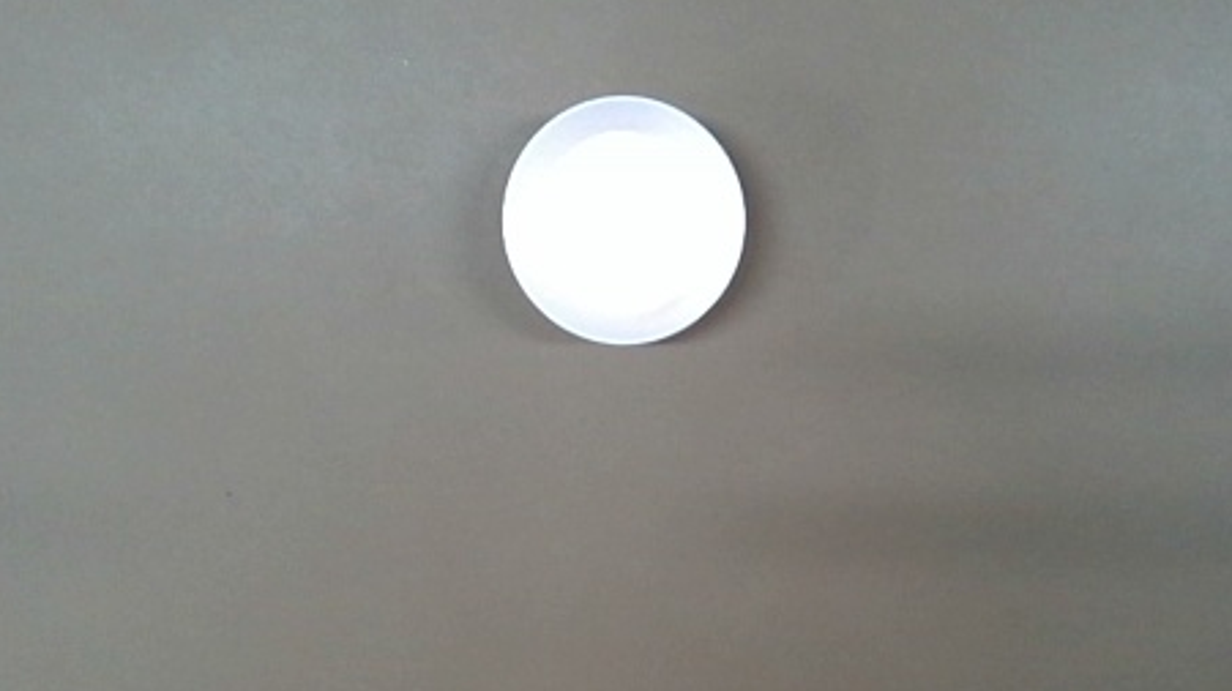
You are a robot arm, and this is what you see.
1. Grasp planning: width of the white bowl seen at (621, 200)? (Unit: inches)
Approx. 4.8 in
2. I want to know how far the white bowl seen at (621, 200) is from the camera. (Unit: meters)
Approx. 0.558 m
